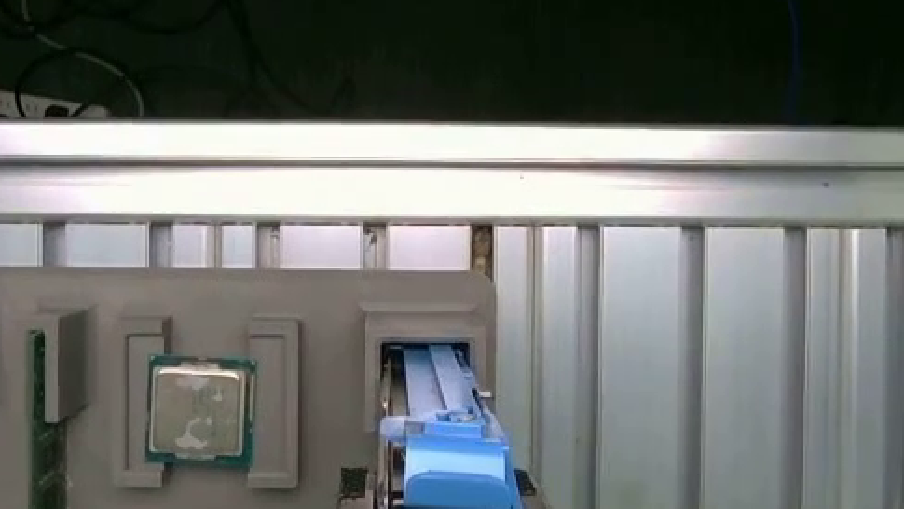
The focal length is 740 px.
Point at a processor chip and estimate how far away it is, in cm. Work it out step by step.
Position in the image: (200, 398)
Edge pixels: (150, 408), (251, 412)
Span in the image = sqrt((251 - 150)**2 + (412 - 408)**2) = 101 px
Physical span ~ 3.5 cm
Distance = focal length * physical span / span in the image = 740 * 3.5 / 101 = 25.6 cm
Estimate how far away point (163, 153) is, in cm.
27.3
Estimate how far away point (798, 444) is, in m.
0.28
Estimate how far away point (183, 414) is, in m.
0.25
